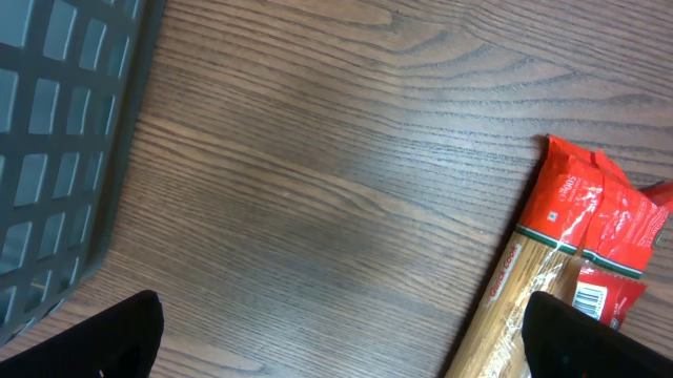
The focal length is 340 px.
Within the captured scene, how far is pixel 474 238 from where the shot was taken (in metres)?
0.249

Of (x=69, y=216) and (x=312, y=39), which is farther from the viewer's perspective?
(x=312, y=39)

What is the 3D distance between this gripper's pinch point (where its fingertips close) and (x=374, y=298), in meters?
0.172

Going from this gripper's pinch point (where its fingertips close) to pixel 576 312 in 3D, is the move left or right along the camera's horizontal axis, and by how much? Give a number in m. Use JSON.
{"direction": "right", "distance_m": 0.056}

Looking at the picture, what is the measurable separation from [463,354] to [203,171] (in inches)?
9.16

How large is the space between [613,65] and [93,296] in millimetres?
424

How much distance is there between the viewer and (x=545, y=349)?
82 millimetres

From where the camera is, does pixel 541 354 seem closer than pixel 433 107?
Yes

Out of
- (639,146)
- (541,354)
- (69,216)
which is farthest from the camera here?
(639,146)

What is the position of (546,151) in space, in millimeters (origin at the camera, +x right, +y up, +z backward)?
(148, 27, -241)

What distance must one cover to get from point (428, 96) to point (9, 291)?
26.4 centimetres

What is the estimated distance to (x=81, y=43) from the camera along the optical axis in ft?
0.551

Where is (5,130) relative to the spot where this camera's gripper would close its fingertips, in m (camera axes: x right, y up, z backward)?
(-0.136, 0.058, -0.044)

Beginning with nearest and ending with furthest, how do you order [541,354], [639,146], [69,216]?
[541,354], [69,216], [639,146]

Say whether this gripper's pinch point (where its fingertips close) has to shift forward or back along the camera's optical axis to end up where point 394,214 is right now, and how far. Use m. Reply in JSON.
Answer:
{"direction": "forward", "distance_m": 0.155}

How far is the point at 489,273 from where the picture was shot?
251 mm

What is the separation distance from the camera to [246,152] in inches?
9.92

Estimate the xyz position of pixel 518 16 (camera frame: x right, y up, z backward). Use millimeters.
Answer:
(124, 120, -233)

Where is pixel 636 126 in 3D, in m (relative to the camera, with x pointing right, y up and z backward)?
(0.208, 0.044, -0.236)

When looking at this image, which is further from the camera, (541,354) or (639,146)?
(639,146)

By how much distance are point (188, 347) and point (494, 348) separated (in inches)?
9.02

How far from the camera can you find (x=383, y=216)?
0.251 meters

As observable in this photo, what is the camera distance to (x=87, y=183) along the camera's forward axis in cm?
20.6

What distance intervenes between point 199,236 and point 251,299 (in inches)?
2.48

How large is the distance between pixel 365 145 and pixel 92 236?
0.197 metres

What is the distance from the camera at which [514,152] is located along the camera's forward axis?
242 millimetres

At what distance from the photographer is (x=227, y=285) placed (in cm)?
26.3
